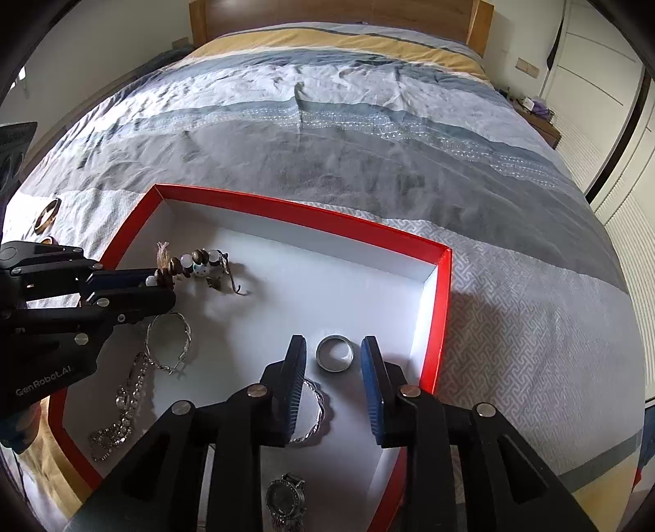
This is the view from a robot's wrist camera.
- Say the depth of the spot at (485, 389).
A. 7.2 inches
B. 2.8 inches
C. 4.5 inches
D. 11.4 inches
- C.
- From where this photo was taken, how far away is the spot at (288, 405)?
A. 5.5 inches
B. 1.5 inches
C. 2.9 inches
D. 10.7 inches
- C.
- The spot at (263, 397) further away than the spot at (396, 325)?
A. No
B. Yes
- A.
- 15 inches: is the spot at (443, 242) farther than that from the camera?
A. No
B. Yes
- A.
- Work out how far the spot at (279, 202) is from the camera's viewpoint.
A. 7.2 inches
B. 5.1 inches
C. 2.6 inches
D. 3.6 inches
- B.
- Depth of the spot at (483, 348) from the viewer?
A. 5.0 inches
B. 2.4 inches
- A.
